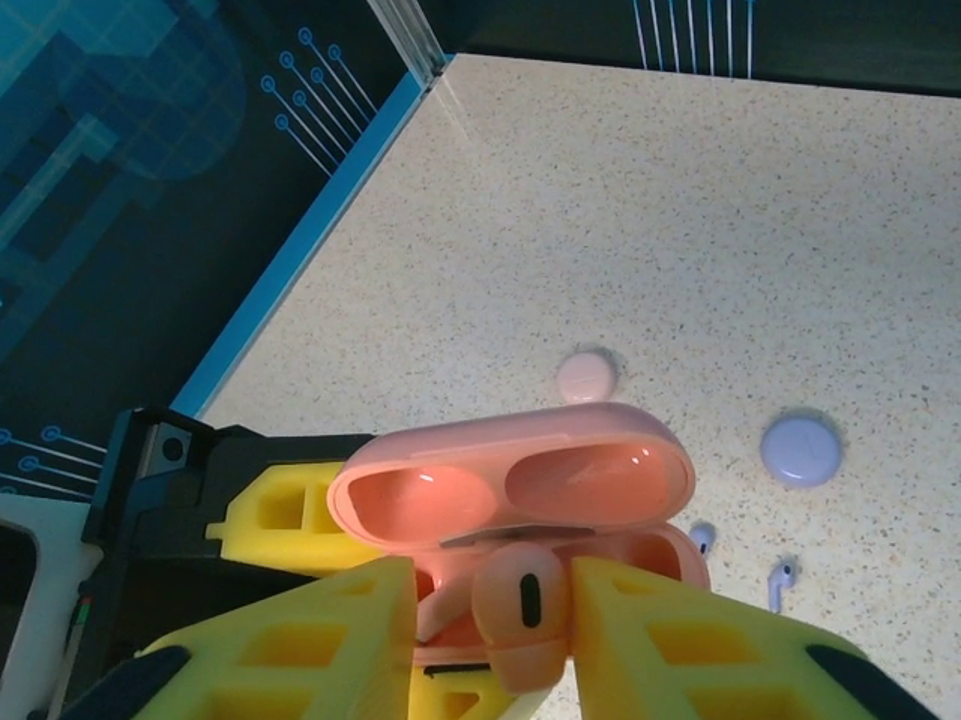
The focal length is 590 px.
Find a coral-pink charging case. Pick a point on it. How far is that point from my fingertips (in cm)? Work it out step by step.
Where the fingertips would meet: pixel (491, 584), depth ≈ 9.3 cm
Coral-pink charging case: pixel (592, 479), depth ≈ 9.9 cm
Ahead = object depth - fingertip depth = 9.9 - 9.3 = 0.6 cm
Right of the fingertips ≈ 1.7 cm
Down from the fingertips ≈ -1.6 cm
Total distance = sqrt(ahead^2 + right^2 + down^2) = sqrt(0.6^2 + 1.7^2 + (-1.6)^2) = 2.4 cm
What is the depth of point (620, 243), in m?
0.54
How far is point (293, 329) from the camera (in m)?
0.67
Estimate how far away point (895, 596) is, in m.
0.36
